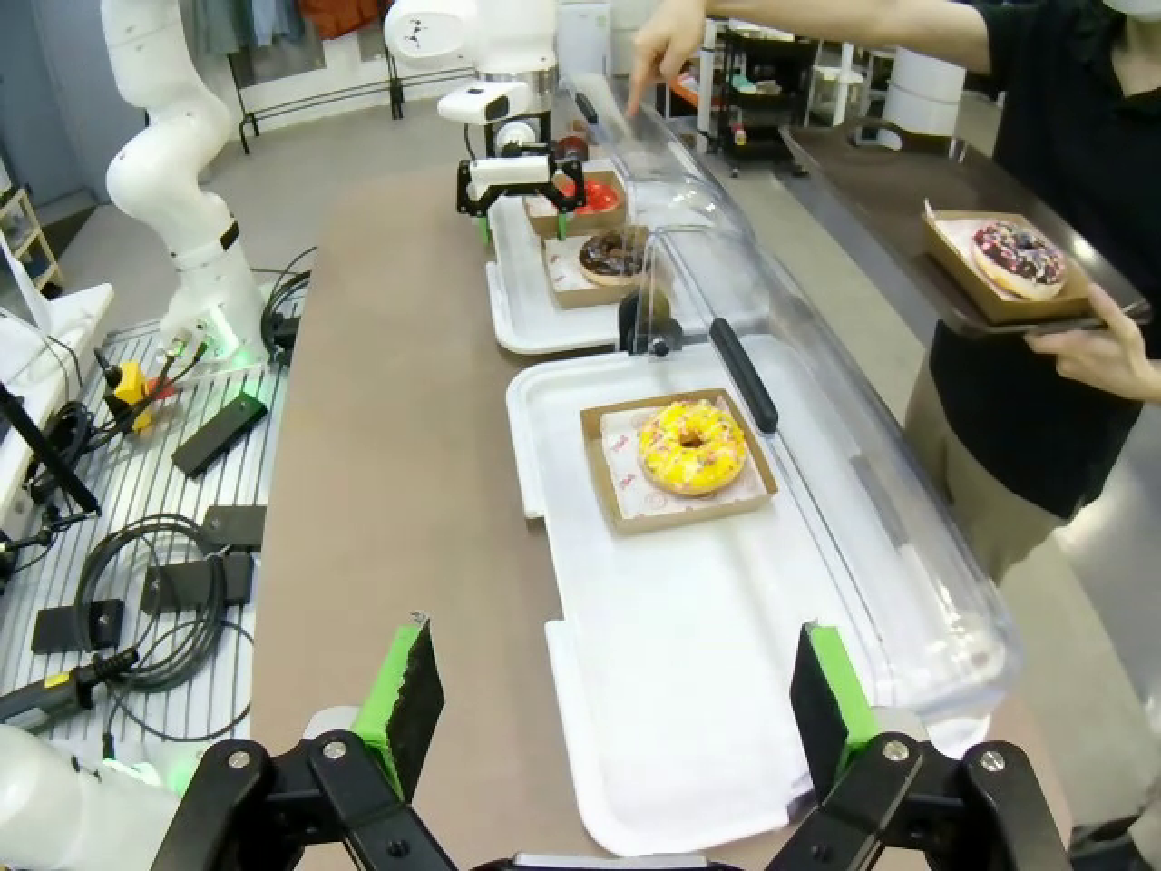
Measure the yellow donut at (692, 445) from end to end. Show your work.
Physical size ~ 9.2 cm
Edges: (639, 452), (744, 444)
Apparent size = sqrt((744 - 639)**2 + (452 - 444)**2) = 105 px
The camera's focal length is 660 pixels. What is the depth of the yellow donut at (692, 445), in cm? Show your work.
Depth = focal length * physical size / apparent size = 660 * 9.2 / 105 = 57.8 cm
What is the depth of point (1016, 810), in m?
0.075
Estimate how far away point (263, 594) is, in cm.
51.1
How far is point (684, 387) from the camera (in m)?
0.635
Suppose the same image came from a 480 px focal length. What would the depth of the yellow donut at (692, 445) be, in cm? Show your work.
Depth = focal length * physical size / apparent size = 480 * 9.2 / 105 = 42.1 cm
